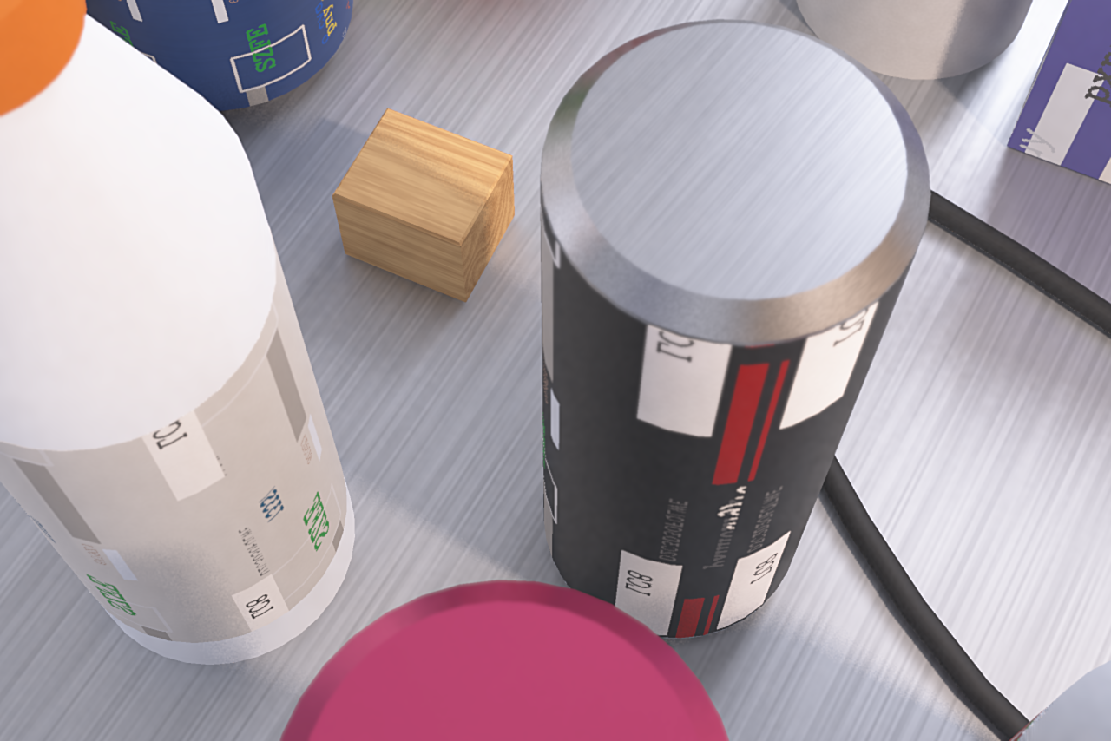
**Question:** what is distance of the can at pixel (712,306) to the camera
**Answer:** about 19.5 centimetres

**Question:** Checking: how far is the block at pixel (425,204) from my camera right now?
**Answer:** about 33.1 centimetres

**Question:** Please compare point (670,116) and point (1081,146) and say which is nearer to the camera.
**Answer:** point (670,116)

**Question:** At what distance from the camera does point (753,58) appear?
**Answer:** about 21.3 centimetres

